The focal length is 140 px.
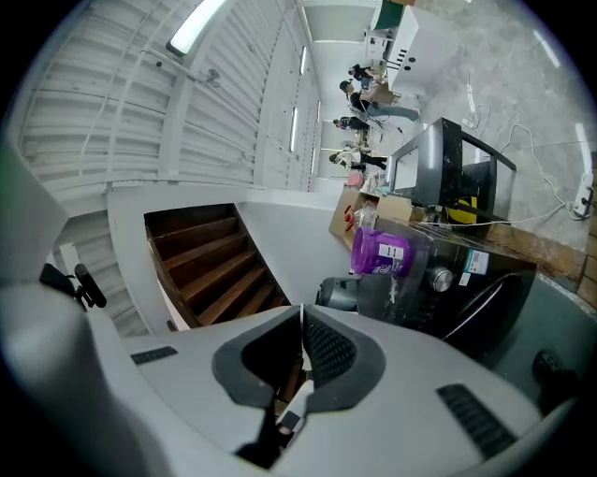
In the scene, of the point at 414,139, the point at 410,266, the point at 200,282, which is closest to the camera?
the point at 410,266

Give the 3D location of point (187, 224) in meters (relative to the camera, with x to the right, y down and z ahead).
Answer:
(-1.134, -0.136, 1.237)

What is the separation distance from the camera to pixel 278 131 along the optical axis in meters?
2.782

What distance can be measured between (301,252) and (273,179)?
6.954 feet

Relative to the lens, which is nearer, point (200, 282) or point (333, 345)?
point (333, 345)

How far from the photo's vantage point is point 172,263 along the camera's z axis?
0.957m

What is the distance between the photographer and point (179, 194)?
3.157 feet

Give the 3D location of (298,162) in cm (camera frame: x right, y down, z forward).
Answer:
(-2.3, -237.3, 407.6)

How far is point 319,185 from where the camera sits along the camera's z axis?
5240mm

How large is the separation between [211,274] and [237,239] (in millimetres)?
570

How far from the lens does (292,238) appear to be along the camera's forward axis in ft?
6.194

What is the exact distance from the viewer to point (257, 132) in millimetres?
2182

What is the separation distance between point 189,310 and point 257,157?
8.123 feet

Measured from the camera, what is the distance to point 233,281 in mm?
1500

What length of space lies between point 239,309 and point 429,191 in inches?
74.48

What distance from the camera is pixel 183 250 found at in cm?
113.4

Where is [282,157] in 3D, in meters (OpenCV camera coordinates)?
(-0.427, -2.072, 3.316)

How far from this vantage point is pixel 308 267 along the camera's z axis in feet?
6.265

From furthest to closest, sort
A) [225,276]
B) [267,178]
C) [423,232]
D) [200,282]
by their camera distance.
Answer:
[267,178]
[225,276]
[200,282]
[423,232]

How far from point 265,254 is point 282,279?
43.1 centimetres

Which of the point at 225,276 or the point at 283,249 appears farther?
the point at 283,249

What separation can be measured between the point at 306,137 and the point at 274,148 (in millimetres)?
2113

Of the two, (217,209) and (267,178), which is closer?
(217,209)
